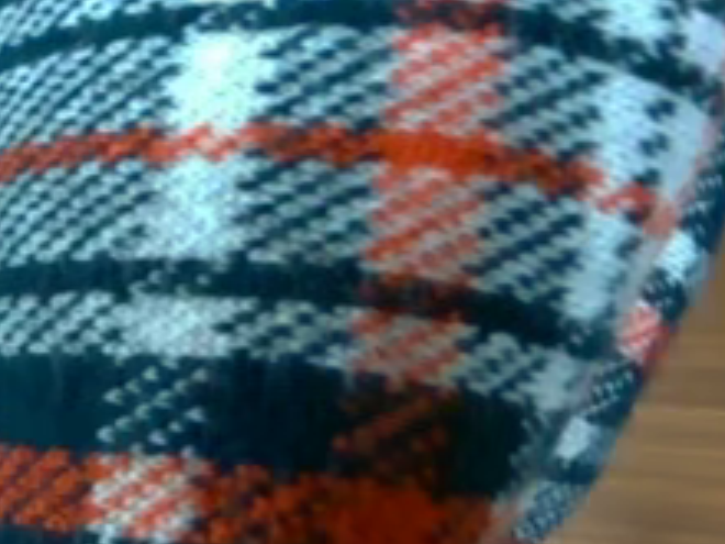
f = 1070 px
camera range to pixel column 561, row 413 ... 3 inches
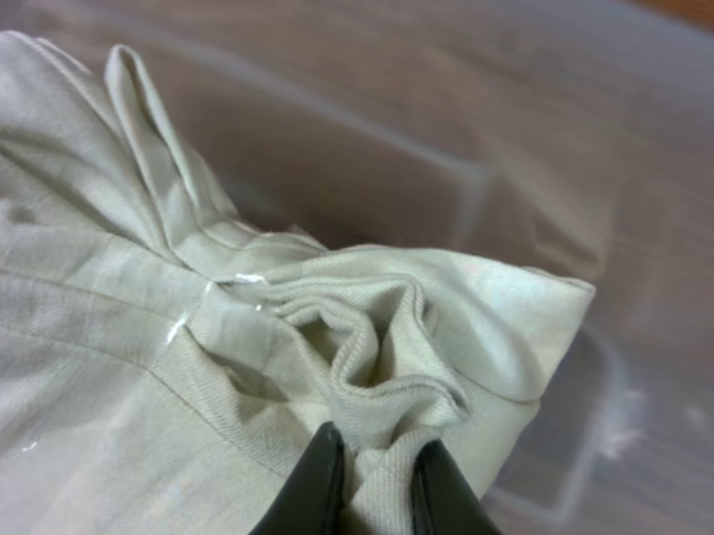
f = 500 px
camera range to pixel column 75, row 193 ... 5 inches
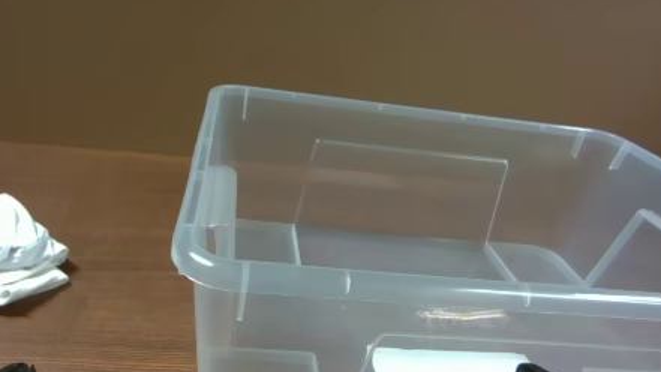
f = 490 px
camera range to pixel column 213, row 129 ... 13 inches
